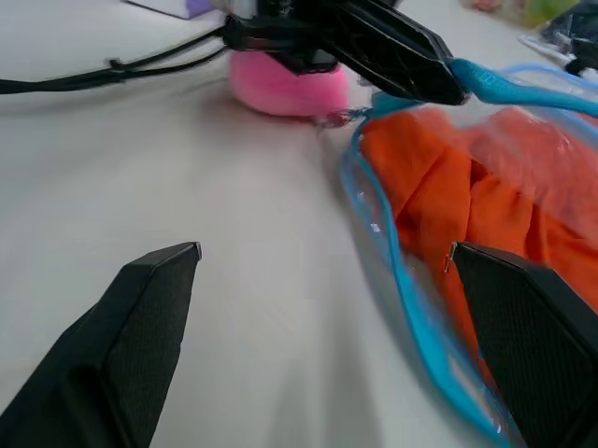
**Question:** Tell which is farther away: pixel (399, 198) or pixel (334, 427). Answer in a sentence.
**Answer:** Pixel (399, 198) is farther.

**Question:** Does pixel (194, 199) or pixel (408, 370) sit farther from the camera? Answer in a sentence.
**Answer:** The farther one is pixel (194, 199).

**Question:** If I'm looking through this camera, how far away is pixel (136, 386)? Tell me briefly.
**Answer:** Approximately 2.5 inches.

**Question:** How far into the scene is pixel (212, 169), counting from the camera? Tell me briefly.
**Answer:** Somewhere near 8.6 inches.

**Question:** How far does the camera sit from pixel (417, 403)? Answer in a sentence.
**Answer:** Its depth is about 5.5 inches.

